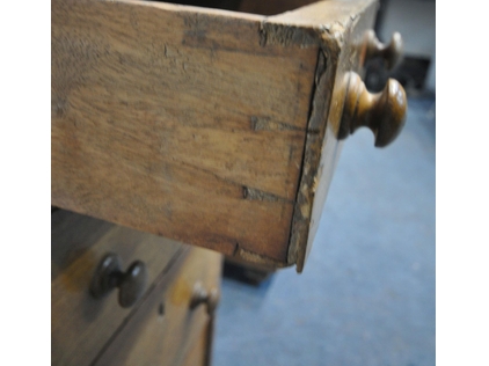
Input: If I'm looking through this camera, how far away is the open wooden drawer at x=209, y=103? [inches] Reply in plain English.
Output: The distance from the camera to the open wooden drawer at x=209, y=103 is 14.6 inches.
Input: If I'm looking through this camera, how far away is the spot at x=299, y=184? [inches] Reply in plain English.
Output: The distance from the camera to the spot at x=299, y=184 is 14.6 inches.
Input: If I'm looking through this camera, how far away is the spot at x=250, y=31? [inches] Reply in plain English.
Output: The distance from the camera to the spot at x=250, y=31 is 13.9 inches.
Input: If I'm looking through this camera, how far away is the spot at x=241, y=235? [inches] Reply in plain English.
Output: The distance from the camera to the spot at x=241, y=235 is 15.5 inches.
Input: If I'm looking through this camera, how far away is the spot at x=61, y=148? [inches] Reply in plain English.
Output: The distance from the camera to the spot at x=61, y=148 is 16.7 inches.
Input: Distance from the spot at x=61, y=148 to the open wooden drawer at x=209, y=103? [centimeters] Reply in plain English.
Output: From the open wooden drawer at x=209, y=103 to the spot at x=61, y=148 it is 12.5 centimeters.
